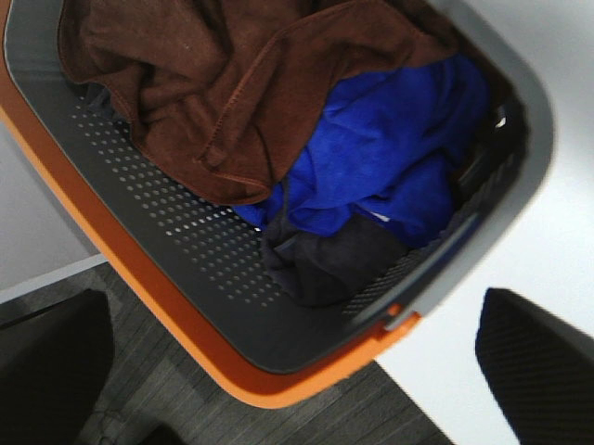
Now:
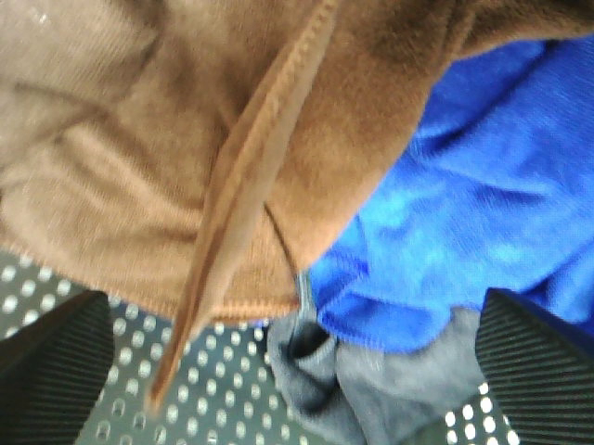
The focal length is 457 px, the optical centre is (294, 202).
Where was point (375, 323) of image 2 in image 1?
[314, 219]
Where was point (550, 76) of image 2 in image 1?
[385, 87]
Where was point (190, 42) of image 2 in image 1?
[242, 63]
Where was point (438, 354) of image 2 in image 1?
[346, 242]
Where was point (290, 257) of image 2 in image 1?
[271, 168]
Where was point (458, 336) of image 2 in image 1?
[357, 233]
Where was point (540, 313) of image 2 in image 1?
on the gripper
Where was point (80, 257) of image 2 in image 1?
[177, 161]
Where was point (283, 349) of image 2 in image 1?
[269, 241]
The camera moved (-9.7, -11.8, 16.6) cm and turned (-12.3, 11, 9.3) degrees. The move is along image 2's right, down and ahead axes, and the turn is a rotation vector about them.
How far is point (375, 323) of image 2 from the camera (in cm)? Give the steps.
Same point in image 1: (314, 219)
Lens distortion: small
Corrected for the turn = (314, 219) rotated by (12.3, -11, -9.3) degrees = (220, 124)
Disparity in y = 124 - 323 = -199 px
Pixels from centre = 124 - 202 = -78 px
Depth = (focal length * move down - pixels from centre * move ahead) / disparity = (457 * (-11.8) - (-78) * 16.6) / (-199) = (-5392.6 - (-1294.8)) / (-199) = -4097.8 / (-199) = 20.6 cm
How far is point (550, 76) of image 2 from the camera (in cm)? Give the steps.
Same point in image 1: (385, 87)
Lens distortion: small
Corrected for the turn = (385, 87) rotated by (12.3, -11, -9.3) degrees = (271, -29)
Disparity in x = 271 - 550 = -279 px
Pixels from centre = 271 - 294 = -23 px
Depth = (focal length * move right - pixels from centre * move ahead) / disparity = (457 * (-9.7) - (-23) * 16.6) / (-279) = (-4432.9 - (-381.8)) / (-279) = -4051.1 / (-279) = 14.5 cm
